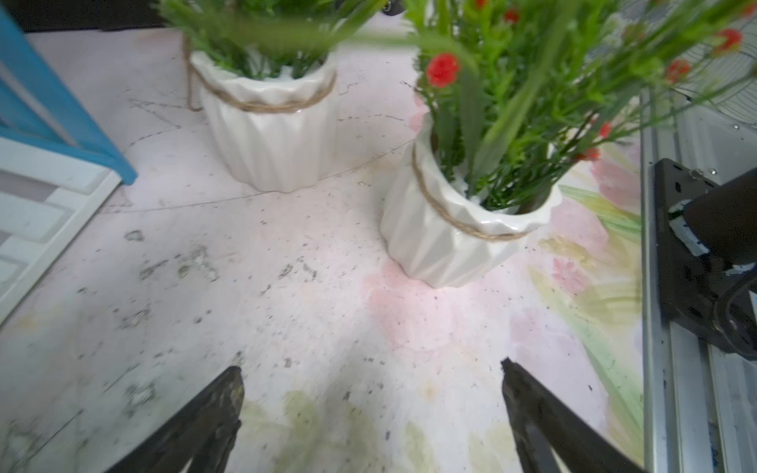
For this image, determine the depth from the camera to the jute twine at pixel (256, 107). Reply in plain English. The camera is separated from the jute twine at pixel (256, 107) by 14.4 centimetres.
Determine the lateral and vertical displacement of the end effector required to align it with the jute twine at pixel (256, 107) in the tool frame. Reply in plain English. To point right at the jute twine at pixel (256, 107), I need to shift 6.4 centimetres left and 7.9 centimetres up.
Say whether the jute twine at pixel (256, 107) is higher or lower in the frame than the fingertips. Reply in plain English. The jute twine at pixel (256, 107) is higher in the frame.
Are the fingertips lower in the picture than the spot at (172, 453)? No.
